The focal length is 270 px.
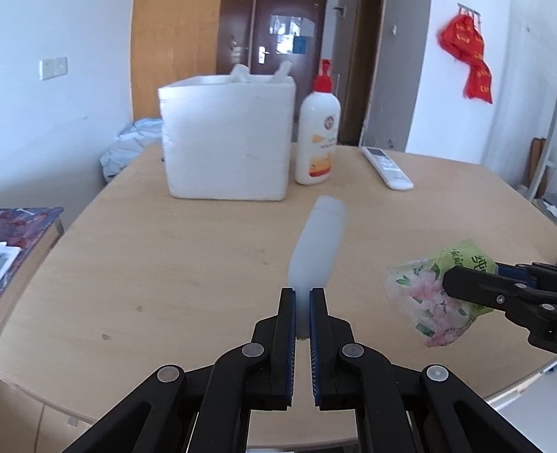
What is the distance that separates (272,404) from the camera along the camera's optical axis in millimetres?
67

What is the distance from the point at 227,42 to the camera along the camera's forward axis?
1669 millimetres

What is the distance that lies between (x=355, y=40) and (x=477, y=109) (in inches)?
65.51

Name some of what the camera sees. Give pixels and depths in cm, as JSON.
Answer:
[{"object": "white foam strip", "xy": [319, 245], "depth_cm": 14.7}]

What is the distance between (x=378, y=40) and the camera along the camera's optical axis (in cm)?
189.6

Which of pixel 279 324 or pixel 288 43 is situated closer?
pixel 279 324

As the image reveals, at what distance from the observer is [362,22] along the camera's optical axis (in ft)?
7.45

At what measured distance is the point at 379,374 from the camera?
0.216 feet

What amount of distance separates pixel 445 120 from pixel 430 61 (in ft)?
1.43

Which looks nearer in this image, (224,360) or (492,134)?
(224,360)

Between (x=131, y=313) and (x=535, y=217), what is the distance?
0.75m

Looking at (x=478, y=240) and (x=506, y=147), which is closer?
(x=478, y=240)

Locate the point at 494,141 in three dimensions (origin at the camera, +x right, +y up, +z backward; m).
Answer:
(1.682, 0.681, -1.587)

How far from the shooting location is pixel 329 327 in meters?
0.09

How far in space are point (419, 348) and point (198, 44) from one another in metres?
1.77

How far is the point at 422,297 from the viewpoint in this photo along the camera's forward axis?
13.3 centimetres

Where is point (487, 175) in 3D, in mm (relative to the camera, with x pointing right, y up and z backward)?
(571, 142, -584)

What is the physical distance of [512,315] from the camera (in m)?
0.10
